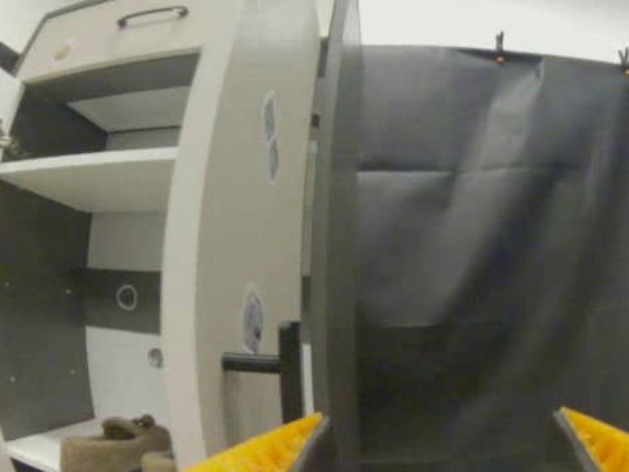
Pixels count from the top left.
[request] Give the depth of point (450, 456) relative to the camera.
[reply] The camera is 85.1 cm from point (450, 456).
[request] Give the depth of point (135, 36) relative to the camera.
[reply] The camera is 52.6 cm from point (135, 36).
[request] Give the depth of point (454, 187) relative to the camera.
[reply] The camera is 95.5 cm from point (454, 187).
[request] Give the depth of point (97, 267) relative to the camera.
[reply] The camera is 76.7 cm from point (97, 267).
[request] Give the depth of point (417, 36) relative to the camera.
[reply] The camera is 110.1 cm from point (417, 36).
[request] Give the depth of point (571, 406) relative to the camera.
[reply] The camera is 79.9 cm from point (571, 406).
